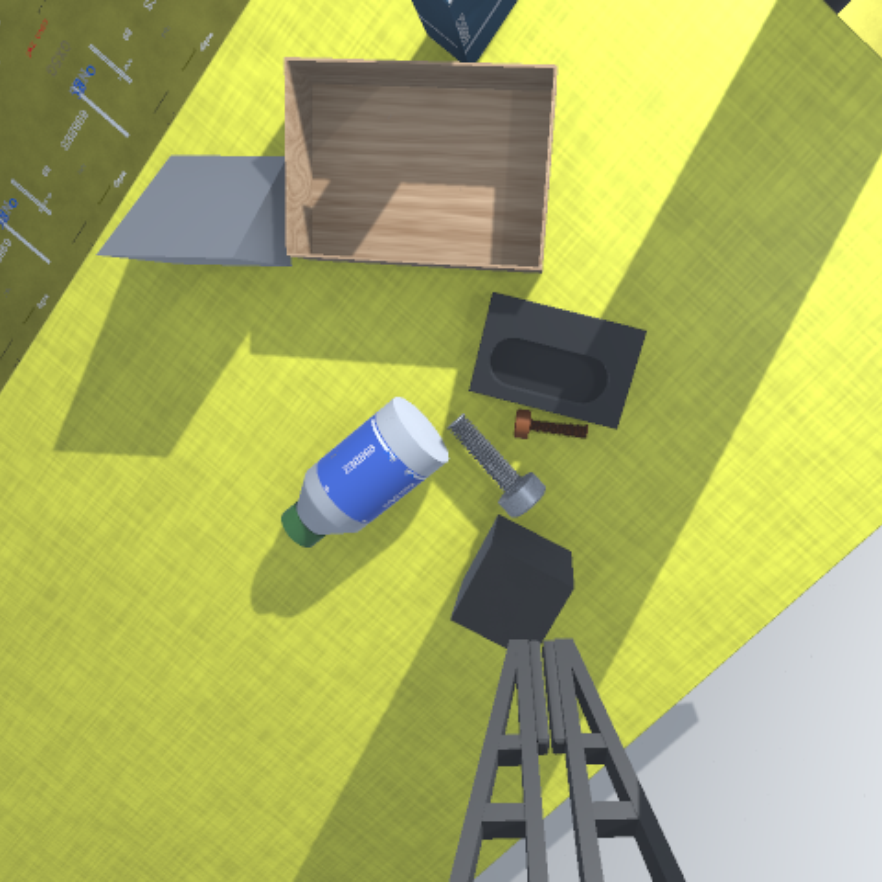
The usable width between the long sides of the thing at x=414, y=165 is 10.2 cm.
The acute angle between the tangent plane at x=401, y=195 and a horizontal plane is 0°.
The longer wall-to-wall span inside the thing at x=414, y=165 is 14.7 cm.
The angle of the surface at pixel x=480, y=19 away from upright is 0°.
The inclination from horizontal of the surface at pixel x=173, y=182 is 49°.
